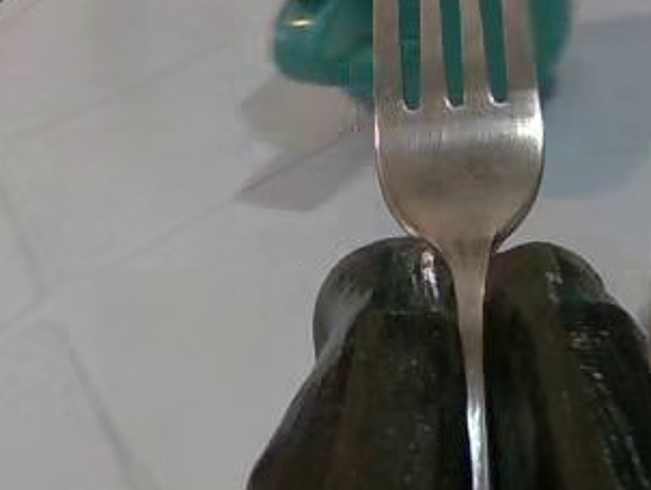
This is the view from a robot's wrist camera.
camera-to-point at column 37, row 80 distance:
36.4 cm.
the point at column 522, row 50 distance to camera:
12.2 cm.
fork (x, y):
column 460, row 167
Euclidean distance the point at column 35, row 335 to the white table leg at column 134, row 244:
Not found.
